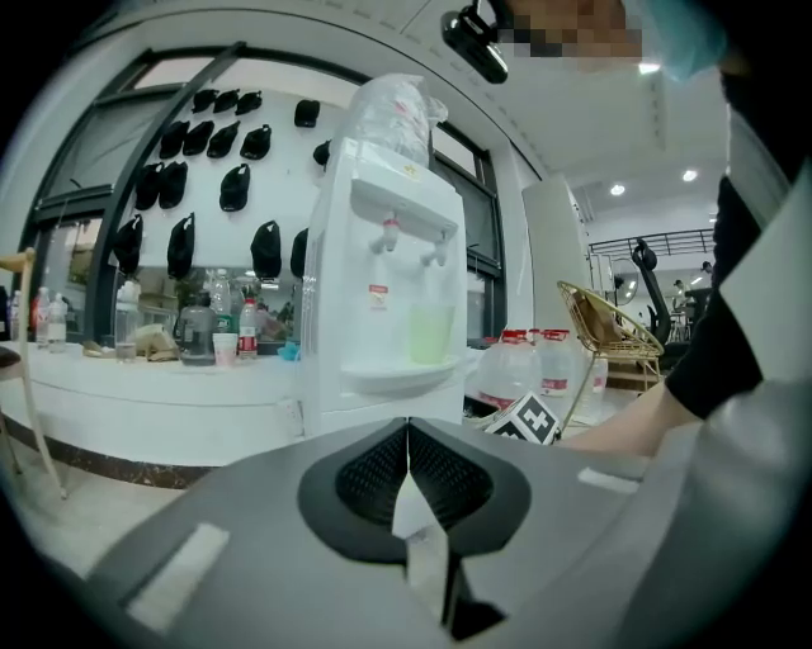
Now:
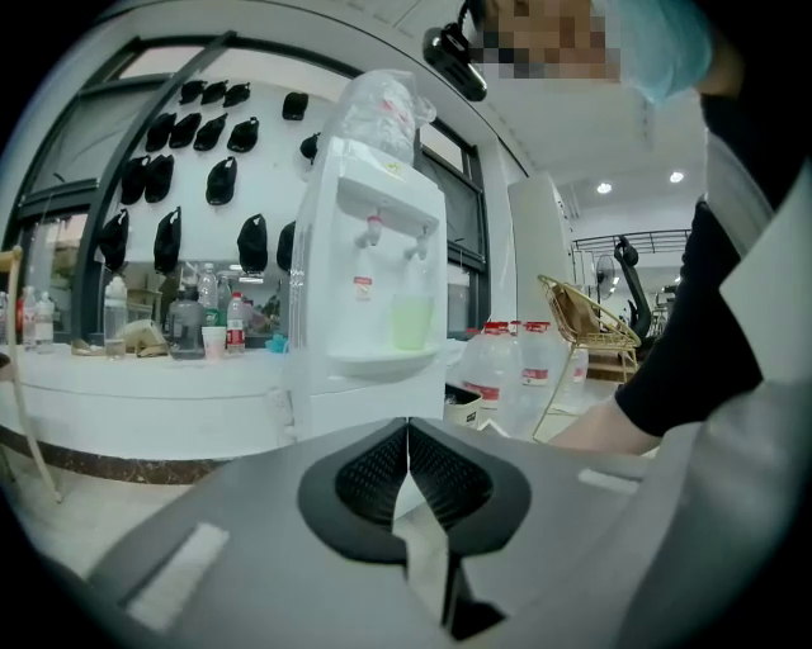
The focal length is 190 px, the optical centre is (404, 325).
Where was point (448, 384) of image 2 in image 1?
[466, 396]
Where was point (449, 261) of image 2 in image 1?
[467, 268]
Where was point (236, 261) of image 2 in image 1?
[250, 268]
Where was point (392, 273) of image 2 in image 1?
[409, 280]
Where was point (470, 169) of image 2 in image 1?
[482, 173]
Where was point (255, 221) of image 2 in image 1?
[269, 227]
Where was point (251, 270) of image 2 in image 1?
[265, 276]
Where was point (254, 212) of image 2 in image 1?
[267, 218]
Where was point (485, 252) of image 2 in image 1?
[500, 258]
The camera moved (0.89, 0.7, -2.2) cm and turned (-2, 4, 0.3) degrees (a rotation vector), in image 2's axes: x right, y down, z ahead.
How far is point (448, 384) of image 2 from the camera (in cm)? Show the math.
In image 1: (466, 396)
Lens distortion: small
With the camera's turn undone = (466, 396) rotated by (2, -4, -0.3) degrees = (451, 387)
Disparity in x = 451 - 448 = 3 px, too small to triangulate
Depth ≈ 84.1 cm
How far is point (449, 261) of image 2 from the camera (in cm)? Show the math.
In image 1: (467, 268)
Lens distortion: small
With the camera's turn undone = (467, 268) rotated by (2, -4, -0.3) degrees = (453, 262)
Disparity in x = 453 - 449 = 4 px, too small to triangulate
Depth ≈ 146.7 cm
